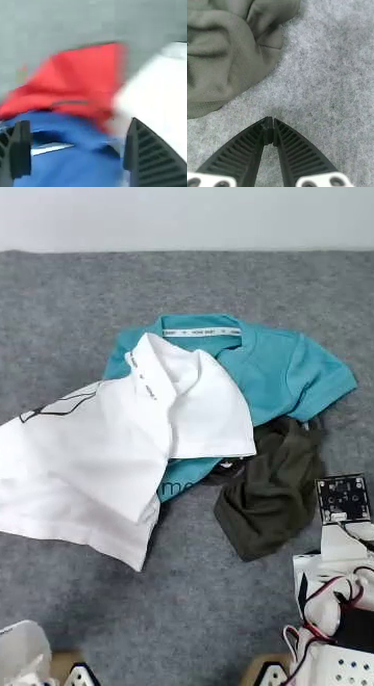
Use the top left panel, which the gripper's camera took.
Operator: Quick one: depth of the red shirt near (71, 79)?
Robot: roughly 339 mm
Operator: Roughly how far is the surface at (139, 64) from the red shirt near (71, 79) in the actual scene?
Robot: roughly 66 mm
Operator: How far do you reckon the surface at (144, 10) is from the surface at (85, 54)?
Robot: roughly 73 mm
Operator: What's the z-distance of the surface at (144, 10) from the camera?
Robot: roughly 349 mm
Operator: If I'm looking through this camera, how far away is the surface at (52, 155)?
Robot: roughly 341 mm
